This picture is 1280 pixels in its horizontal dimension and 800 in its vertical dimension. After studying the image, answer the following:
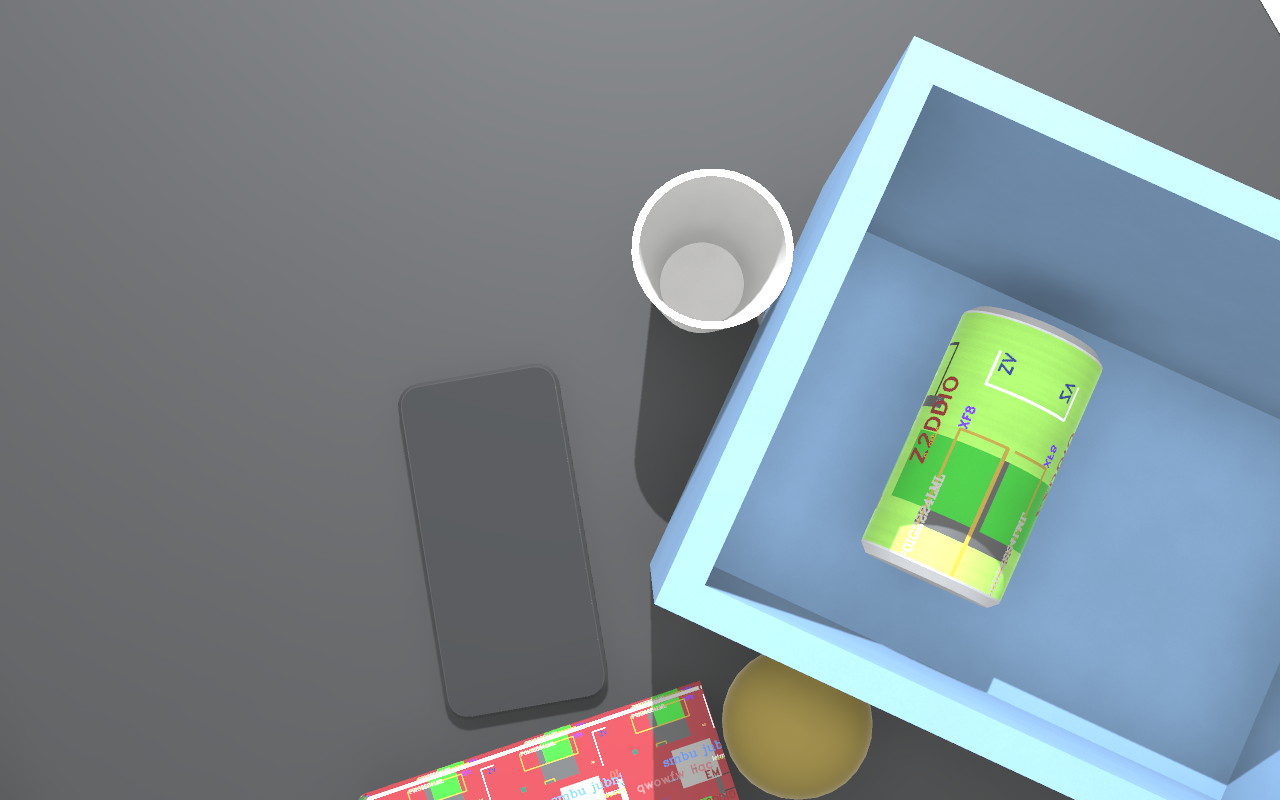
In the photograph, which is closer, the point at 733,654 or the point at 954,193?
the point at 954,193

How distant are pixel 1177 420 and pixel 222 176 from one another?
18.61 inches

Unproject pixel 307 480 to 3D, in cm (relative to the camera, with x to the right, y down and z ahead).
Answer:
(-15.9, 3.8, 64.9)

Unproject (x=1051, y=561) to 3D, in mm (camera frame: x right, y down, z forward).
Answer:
(194, 76, 643)

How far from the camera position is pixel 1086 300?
599mm

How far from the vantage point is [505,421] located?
2.108ft

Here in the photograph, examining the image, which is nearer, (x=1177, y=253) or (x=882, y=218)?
(x=1177, y=253)

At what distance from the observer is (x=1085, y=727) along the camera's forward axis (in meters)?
0.638

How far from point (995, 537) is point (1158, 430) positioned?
0.406 ft

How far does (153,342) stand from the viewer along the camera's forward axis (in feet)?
2.144

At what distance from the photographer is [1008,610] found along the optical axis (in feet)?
2.106

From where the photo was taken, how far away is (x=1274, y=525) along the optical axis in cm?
64.4

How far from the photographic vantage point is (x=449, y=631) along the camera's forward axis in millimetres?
636

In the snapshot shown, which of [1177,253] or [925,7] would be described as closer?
[1177,253]

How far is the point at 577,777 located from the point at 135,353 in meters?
0.290

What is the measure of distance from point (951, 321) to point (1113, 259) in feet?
0.424

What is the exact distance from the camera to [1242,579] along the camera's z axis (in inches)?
25.30

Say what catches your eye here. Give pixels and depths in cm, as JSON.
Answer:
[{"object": "ball", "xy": [793, 730], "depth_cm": 57.6}, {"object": "can", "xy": [983, 453], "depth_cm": 58.1}]
